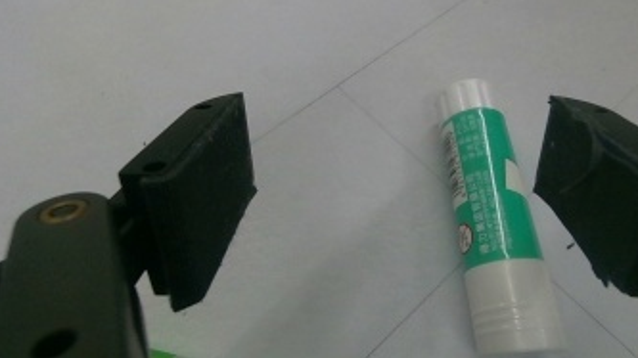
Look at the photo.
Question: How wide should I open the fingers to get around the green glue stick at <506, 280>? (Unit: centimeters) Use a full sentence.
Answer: Width-wise, the green glue stick at <506, 280> comes in at 2.3 centimeters.

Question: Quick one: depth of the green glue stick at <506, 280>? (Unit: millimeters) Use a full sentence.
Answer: The distance from the camera to the green glue stick at <506, 280> is 122 millimeters.

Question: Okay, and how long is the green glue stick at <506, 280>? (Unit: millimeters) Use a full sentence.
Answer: Physically, the green glue stick at <506, 280> is about 93 millimeters in length.

